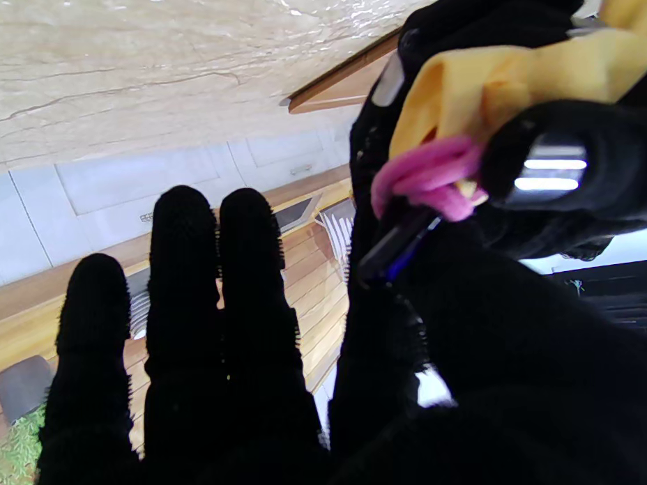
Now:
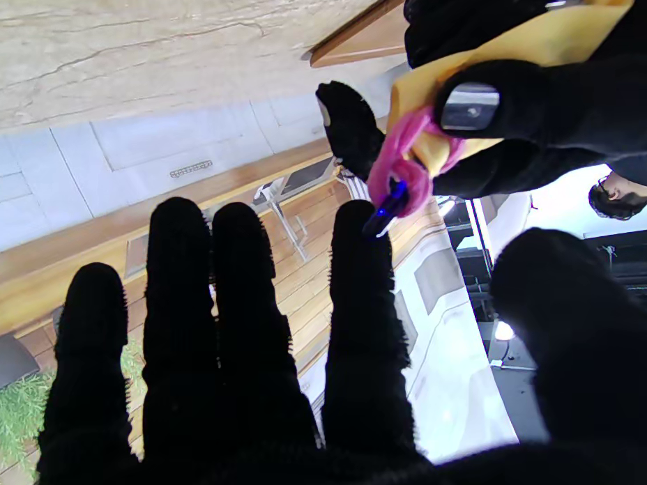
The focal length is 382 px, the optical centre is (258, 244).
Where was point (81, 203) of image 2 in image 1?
[40, 251]
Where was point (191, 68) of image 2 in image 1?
[163, 114]
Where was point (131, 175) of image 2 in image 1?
[98, 220]
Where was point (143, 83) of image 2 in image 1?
[112, 128]
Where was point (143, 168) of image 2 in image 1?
[111, 212]
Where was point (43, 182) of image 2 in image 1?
out of view
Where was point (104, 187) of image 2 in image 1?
[67, 233]
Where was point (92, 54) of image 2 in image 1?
[50, 102]
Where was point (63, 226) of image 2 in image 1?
[18, 277]
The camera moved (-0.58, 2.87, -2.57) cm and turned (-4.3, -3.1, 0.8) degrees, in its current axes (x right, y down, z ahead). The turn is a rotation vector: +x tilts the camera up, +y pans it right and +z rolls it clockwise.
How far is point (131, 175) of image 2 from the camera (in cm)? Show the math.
In image 1: (98, 220)
Lens distortion: small
Without the rotation = (98, 220) rotated by (4.3, 3.1, -0.8) degrees = (120, 194)
Parallax in y = 194 - 175 = 19 px
Pixels from centre = 194 - 244 = -50 px
Depth = (focal length * move down - pixels from centre * move ahead) / parallax = (382 * 2.87 - (-50) * (-2.57)) / 19 = (1096.34 - 128.5) / 19 = 967.84 / 19 = 50.9 cm
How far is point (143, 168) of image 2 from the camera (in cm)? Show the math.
In image 1: (111, 212)
Lens distortion: small
Without the rotation = (111, 212) rotated by (4.3, 3.1, -0.8) degrees = (132, 186)
Parallax in y = 186 - 168 = 18 px
Pixels from centre = 186 - 244 = -58 px
Depth = (focal length * move down - pixels from centre * move ahead) / parallax = (382 * 2.87 - (-58) * (-2.57)) / 18 = (1096.34 - 149.06) / 18 = 947.28 / 18 = 52.6 cm
